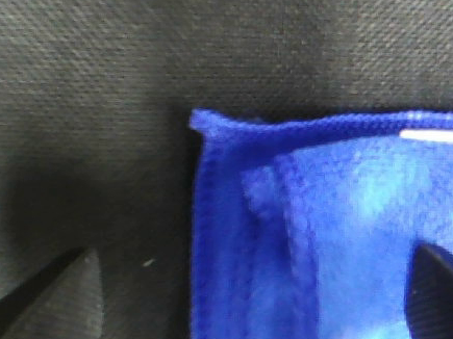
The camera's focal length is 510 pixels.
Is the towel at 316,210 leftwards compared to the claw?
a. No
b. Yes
a
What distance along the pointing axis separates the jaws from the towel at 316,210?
0.015 m
